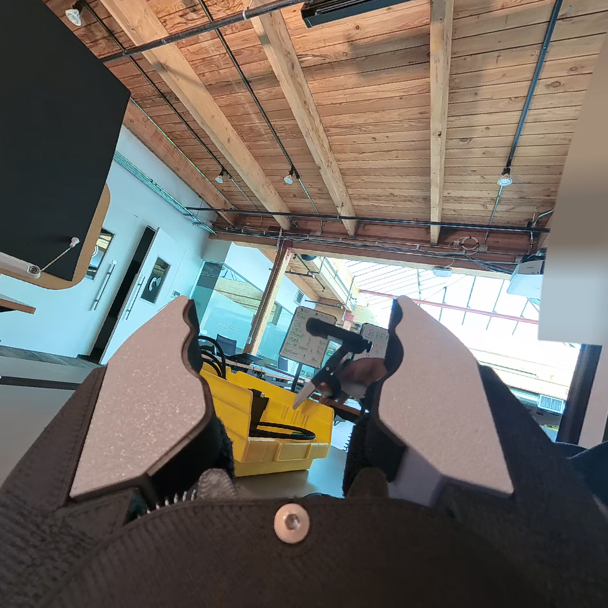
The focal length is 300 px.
### What is the distance between the black panel @ (14, 113) and pixel (437, 168), measured point to point?
approx. 3.33 m

### Tell me which of the bin @ (285, 434) and pixel (40, 334) sits nearer to the lens.
the bin @ (285, 434)

### For this image, determine the depth of the black panel @ (14, 113).
approx. 0.44 m

### Is pixel (261, 173) more distant from the camera than 2 m?
yes

